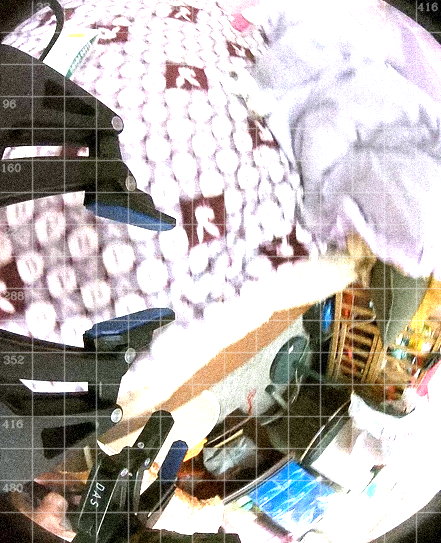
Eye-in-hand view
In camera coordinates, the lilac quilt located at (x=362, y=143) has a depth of 18.1 centimetres.
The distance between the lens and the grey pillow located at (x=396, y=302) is 23.4 centimetres.
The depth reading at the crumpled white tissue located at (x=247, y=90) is 20.3 centimetres.
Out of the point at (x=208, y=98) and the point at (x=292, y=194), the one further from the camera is the point at (x=292, y=194).
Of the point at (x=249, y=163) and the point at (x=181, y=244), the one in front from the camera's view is the point at (x=181, y=244).
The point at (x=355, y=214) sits 19.3 centimetres from the camera.
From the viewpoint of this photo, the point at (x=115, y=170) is 6.7 centimetres away.
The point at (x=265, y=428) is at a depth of 108.7 centimetres.
